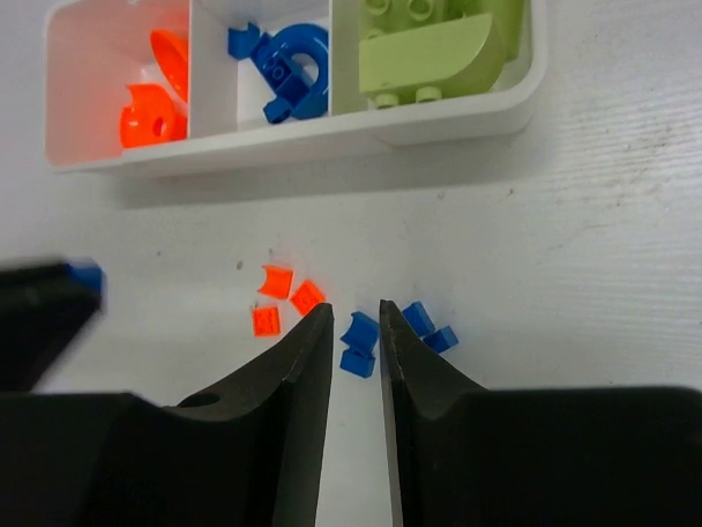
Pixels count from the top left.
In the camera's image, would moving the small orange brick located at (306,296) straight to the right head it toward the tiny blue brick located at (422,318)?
Yes.
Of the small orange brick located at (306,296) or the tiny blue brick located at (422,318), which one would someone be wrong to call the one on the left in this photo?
The tiny blue brick.
